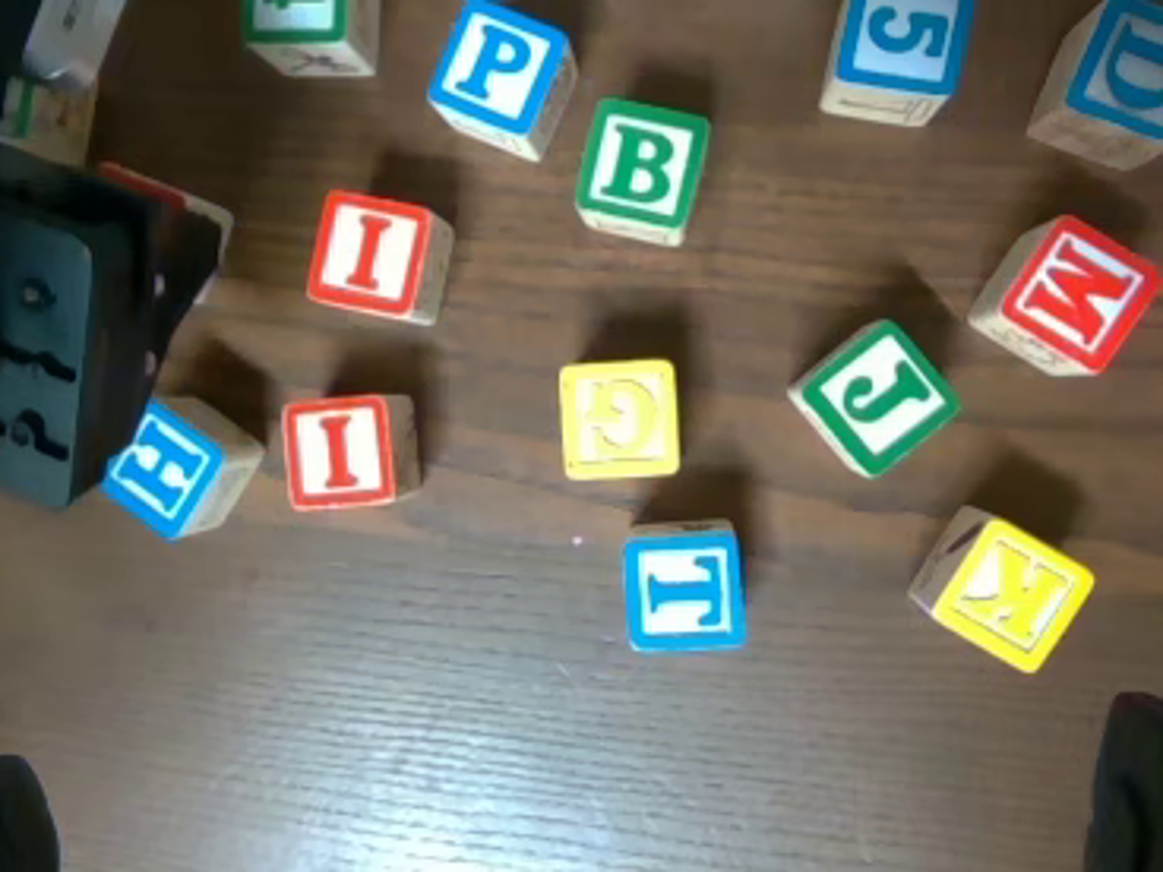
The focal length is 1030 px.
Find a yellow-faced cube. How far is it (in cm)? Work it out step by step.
Position in the image: (617, 396)
Edges: (564, 423), (675, 416)
Apparent size = sqrt((675 - 564)^2 + (423 - 416)^2) = 111 px
True size ≈ 2.9 cm
Depth = focal length * true size / apparent size = 1030 * 2.9 / 111 = 26.9 cm
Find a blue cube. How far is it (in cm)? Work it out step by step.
Position in the image: (681, 557)
Edges: (681, 527), (688, 650)
Apparent size = sqrt((688 - 681)^2 + (650 - 527)^2) = 123 px
True size ≈ 3.3 cm
Depth = focal length * true size / apparent size = 1030 * 3.3 / 123 = 27.6 cm
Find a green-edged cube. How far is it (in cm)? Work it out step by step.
Position in the image: (876, 399)
Edges: (826, 438), (925, 358)
Apparent size = sqrt((925 - 826)^2 + (438 - 358)^2) = 127 px
True size ≈ 3.1 cm
Depth = focal length * true size / apparent size = 1030 * 3.1 / 127 = 25.1 cm
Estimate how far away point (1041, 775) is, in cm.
28.7
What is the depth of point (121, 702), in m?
0.33
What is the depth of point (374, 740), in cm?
31.5
